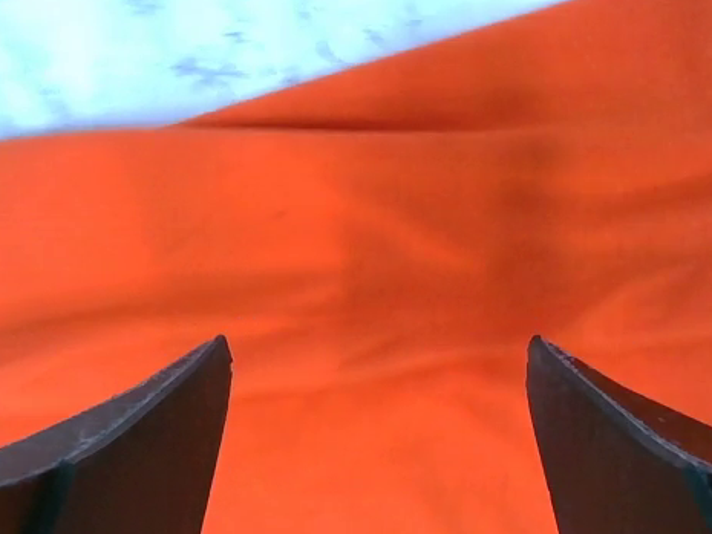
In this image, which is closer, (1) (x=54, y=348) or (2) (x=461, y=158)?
(2) (x=461, y=158)

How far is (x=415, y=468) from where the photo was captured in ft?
0.705

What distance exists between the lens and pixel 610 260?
189mm

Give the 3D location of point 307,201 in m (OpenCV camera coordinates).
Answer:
(-0.016, -0.022, 0.206)

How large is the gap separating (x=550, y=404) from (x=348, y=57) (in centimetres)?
13.4

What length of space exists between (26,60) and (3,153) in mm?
36

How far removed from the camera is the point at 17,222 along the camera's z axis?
9.21 inches

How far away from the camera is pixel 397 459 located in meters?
0.216

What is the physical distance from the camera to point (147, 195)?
0.219 metres

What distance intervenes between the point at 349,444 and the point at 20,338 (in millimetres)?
132

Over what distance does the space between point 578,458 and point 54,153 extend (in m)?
0.208

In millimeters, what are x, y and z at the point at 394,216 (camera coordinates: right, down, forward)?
(13, -17, 199)

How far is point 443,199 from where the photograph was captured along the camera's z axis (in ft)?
0.641

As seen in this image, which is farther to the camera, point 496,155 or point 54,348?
point 54,348

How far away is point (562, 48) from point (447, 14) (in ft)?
0.128

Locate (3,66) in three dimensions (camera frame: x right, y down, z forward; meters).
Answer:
(-0.133, -0.076, 0.231)

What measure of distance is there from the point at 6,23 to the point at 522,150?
19.6 centimetres

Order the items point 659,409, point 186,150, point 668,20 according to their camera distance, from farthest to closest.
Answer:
point 186,150 → point 668,20 → point 659,409

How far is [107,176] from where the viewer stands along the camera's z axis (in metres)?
0.222

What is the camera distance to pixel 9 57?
230 millimetres

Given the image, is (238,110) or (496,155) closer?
(496,155)

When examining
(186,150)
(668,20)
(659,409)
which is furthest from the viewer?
(186,150)

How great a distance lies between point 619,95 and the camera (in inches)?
7.24
